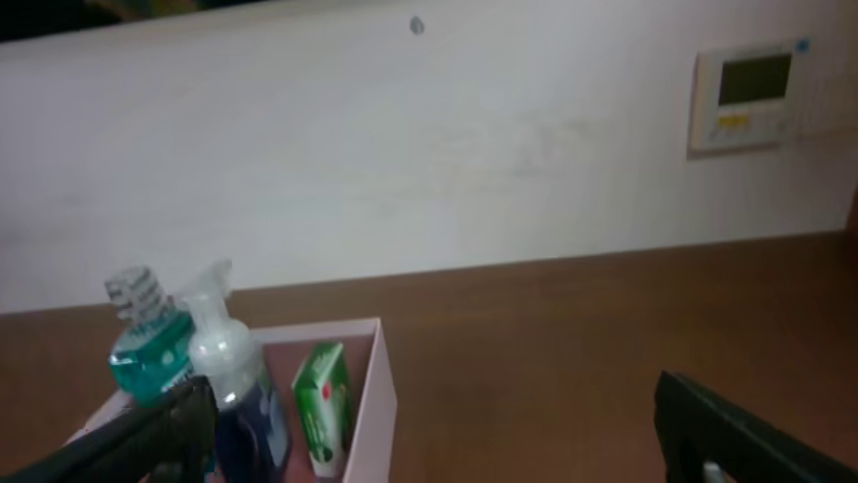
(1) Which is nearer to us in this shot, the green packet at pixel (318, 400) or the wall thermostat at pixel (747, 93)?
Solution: The green packet
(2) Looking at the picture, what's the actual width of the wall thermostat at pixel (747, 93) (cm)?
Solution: 12.8 centimetres
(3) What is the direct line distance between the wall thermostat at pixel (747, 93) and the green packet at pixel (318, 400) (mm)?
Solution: 610 millimetres
